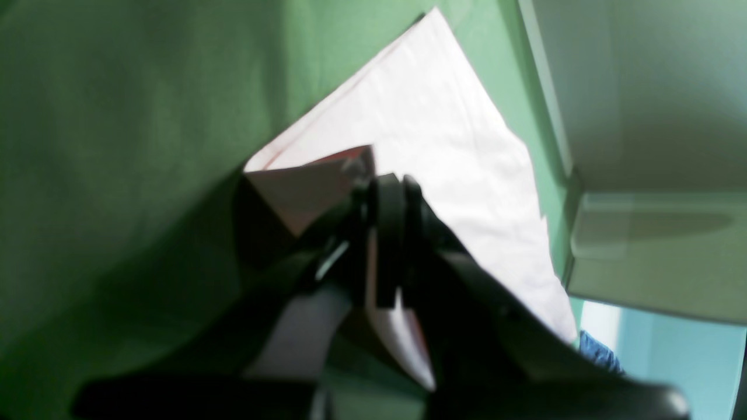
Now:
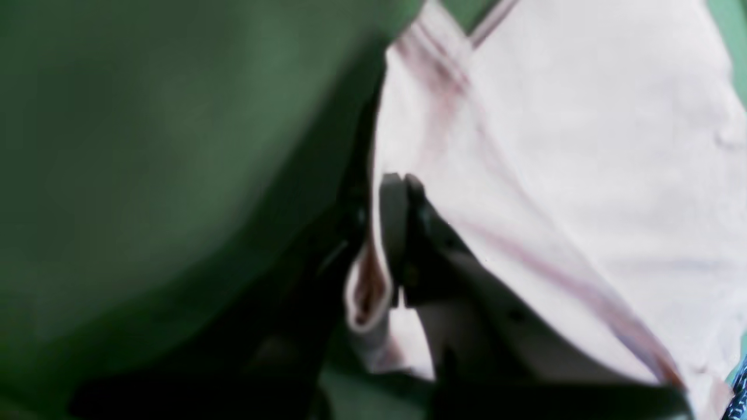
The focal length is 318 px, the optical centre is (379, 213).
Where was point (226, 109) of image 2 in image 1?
[127, 166]
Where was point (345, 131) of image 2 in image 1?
[215, 180]
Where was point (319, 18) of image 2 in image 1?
[195, 112]
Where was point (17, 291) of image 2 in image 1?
out of view
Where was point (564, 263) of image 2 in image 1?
hidden
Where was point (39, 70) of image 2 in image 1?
out of view
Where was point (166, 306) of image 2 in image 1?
[72, 306]
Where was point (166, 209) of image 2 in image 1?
[77, 233]
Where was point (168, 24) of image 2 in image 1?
[88, 114]
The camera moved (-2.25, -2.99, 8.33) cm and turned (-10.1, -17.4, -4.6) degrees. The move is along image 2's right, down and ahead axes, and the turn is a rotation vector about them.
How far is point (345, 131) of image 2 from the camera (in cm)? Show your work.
In image 1: (215, 180)
Lens distortion: small
Without the rotation = (215, 180) rotated by (10.1, 17.4, 4.6) degrees = (325, 119)
Disparity in x = 325 − 345 = -20 px
Pixels from centre = 325 − 379 = -54 px
Depth = (focal length × move right − pixels from centre × move ahead) ÷ disparity = (318 × (-2.25) − (-54) × 8.33) ÷ (-20) = (-715.5 − (-449.82)) ÷ (-20) = -265.68 ÷ (-20) = 13.3 cm
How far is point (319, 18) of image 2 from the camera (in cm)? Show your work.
In image 1: (195, 112)
Lens distortion: small
Without the rotation = (195, 112) rotated by (10.1, 17.4, 4.6) degrees = (309, 51)
Disparity in y = 51 − 18 = 33 px
Pixels from centre = 51 − 213 = -162 px
Depth = (focal length × move down − pixels from centre × move ahead) ÷ disparity = (318 × (-2.99) − (-162) × 8.33) ÷ 33 = (-950.82 − (-1349.46)) ÷ 33 = 398.64 ÷ 33 = 12.1 cm
